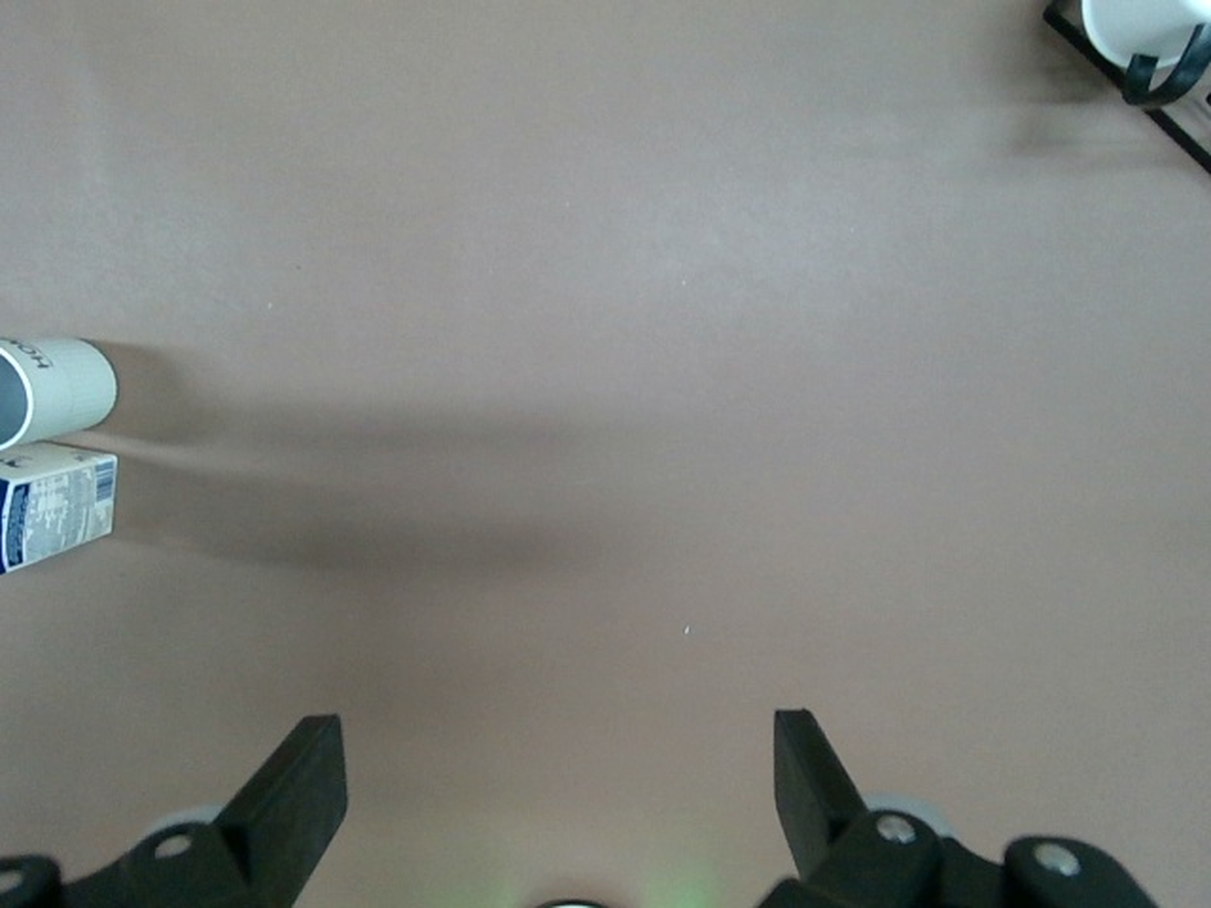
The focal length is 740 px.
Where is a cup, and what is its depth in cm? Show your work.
Location: (53, 384)
Endpoints: (59, 339), (59, 436)
Span in pixels = 436 - 339 = 97 px
Physical span ~ 7.7 cm
Distance from the camera = focal length * physical span / span in pixels = 740 * 7.7 / 97 = 58.7 cm
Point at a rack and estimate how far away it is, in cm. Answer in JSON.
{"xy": [1145, 57], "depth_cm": 48.3}
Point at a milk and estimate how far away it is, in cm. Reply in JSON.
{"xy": [53, 507], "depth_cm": 55.0}
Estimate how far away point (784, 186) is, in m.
0.57
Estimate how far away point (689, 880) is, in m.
0.69
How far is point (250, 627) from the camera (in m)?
0.65
